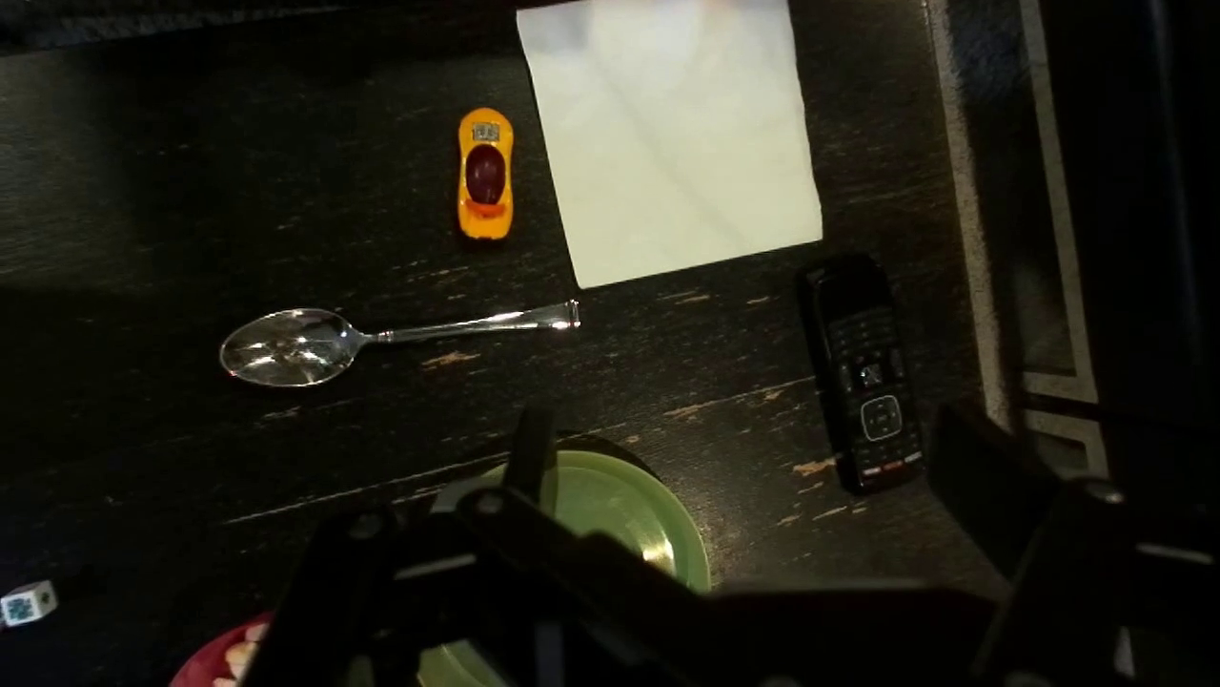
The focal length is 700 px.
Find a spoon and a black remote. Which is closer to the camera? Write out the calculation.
Spoon: at (298, 344), depth ~ 38.9 cm
Black remote: at (865, 397), depth ~ 44.0 cm
Comparison: 38.9 < 44.0
Closer: spoon
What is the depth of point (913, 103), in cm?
45.8
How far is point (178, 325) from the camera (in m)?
0.387
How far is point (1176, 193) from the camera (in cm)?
64.9
